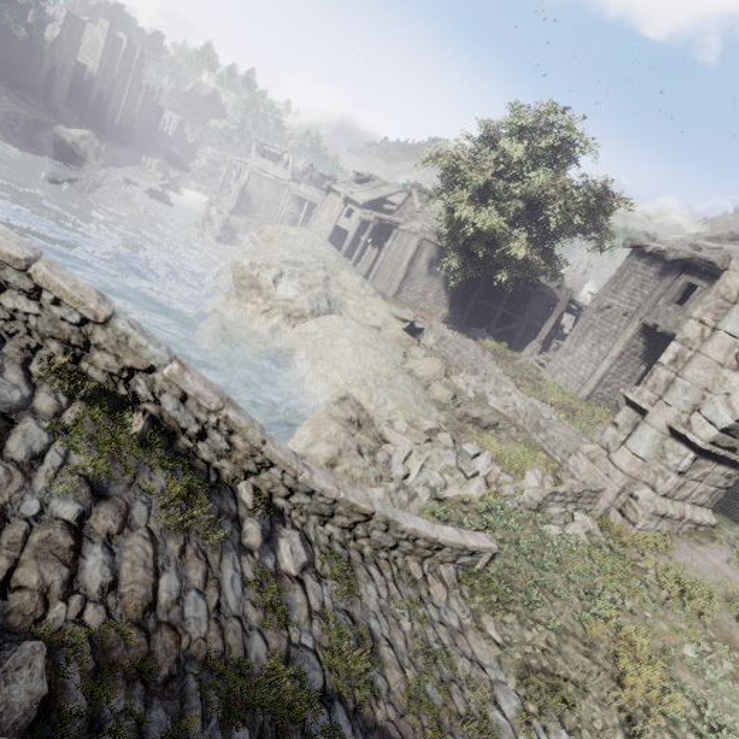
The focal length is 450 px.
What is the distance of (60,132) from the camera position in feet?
108

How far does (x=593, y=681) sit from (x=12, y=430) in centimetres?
790

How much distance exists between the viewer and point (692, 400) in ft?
31.9

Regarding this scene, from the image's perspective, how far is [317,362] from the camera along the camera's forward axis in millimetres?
15521

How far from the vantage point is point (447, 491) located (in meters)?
10.5

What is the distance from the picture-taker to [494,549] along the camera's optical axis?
8038mm

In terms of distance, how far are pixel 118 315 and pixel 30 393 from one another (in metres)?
1.03

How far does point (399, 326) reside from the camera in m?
19.7

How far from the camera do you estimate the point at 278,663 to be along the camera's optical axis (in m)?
4.15

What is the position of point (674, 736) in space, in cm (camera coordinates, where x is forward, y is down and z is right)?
(624, 513, 428)

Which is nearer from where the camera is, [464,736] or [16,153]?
[464,736]

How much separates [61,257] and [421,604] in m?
19.1

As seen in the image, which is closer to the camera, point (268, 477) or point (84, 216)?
point (268, 477)

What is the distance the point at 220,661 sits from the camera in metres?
3.59

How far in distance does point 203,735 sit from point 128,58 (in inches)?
3368

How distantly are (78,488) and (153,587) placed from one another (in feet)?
3.11

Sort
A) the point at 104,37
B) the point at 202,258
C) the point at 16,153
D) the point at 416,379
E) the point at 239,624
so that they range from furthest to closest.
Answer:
the point at 104,37
the point at 16,153
the point at 202,258
the point at 416,379
the point at 239,624

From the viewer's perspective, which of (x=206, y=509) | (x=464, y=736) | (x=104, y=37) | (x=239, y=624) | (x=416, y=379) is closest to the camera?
(x=239, y=624)

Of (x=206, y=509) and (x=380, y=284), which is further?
(x=380, y=284)

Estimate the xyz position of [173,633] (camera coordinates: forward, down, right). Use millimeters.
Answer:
(3397, 1910, -1407)

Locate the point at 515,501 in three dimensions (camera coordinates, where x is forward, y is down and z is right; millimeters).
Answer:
(10219, 2991, 3346)

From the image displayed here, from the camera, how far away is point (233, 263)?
17.7 metres

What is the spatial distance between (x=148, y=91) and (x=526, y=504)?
9070cm
